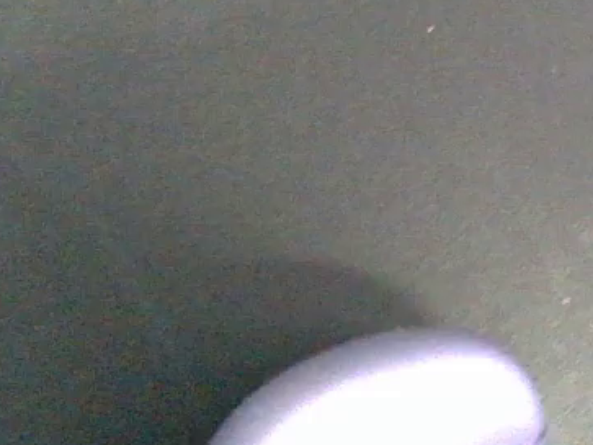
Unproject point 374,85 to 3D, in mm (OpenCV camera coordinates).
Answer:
(15, -26, 132)

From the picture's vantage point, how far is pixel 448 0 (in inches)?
5.47

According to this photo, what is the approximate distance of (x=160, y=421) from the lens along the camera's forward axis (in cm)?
11.6

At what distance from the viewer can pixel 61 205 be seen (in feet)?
0.376

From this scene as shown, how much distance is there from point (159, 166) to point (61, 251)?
1.9cm

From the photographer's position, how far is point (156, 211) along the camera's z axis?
11.8 centimetres

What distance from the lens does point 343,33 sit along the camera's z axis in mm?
131

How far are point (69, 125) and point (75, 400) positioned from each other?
0.133 ft

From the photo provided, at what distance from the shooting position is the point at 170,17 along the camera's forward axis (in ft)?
0.399

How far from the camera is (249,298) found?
4.80 inches

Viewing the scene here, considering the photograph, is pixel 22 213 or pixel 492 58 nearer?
pixel 22 213

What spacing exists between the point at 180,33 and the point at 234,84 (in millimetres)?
12

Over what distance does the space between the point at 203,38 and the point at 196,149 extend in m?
0.019

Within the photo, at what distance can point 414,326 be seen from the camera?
0.131m

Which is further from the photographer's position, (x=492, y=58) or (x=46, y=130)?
(x=492, y=58)

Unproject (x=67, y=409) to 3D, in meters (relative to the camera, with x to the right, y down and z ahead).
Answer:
(-0.032, 0.026, 0.113)

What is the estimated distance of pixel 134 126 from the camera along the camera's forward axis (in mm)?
119

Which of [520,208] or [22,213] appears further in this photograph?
[520,208]

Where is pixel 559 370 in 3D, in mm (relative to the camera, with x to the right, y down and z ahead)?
(53, 30, 139)

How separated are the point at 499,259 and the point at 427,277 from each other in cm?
1.7
